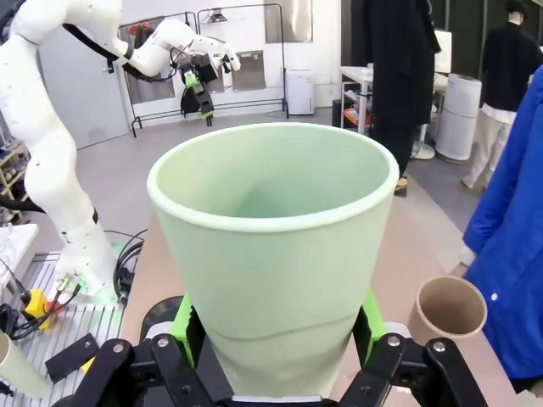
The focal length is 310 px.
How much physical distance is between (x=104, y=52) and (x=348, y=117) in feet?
8.83

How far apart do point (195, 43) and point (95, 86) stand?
11.360ft

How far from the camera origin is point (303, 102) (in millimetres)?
3666

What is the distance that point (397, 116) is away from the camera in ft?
6.14

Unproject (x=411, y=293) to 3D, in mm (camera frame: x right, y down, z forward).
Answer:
(240, 137, 485)

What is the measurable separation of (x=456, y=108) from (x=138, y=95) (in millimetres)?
3655

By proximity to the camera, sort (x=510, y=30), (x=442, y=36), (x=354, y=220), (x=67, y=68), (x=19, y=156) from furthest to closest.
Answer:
(x=67, y=68) > (x=19, y=156) > (x=442, y=36) > (x=510, y=30) > (x=354, y=220)

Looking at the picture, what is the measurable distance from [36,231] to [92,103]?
3.28 meters

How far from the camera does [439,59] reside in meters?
2.29

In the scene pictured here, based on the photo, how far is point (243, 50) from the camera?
11.115 ft

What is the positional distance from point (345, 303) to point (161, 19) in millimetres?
3962

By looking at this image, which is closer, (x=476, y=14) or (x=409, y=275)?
(x=409, y=275)

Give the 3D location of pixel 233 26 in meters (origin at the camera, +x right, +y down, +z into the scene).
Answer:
(-0.473, -2.244, 3.184)

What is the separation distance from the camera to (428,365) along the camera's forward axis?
8.5cm

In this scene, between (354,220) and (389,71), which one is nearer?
(354,220)

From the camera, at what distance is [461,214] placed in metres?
1.99

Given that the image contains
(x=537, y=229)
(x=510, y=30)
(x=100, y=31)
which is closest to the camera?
(x=537, y=229)

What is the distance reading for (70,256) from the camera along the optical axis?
63.4 centimetres

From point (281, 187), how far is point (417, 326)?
246mm

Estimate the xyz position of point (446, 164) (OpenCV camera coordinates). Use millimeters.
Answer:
(1663, -476, 2608)

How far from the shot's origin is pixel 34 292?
0.59 metres

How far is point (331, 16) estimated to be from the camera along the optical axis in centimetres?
324.2
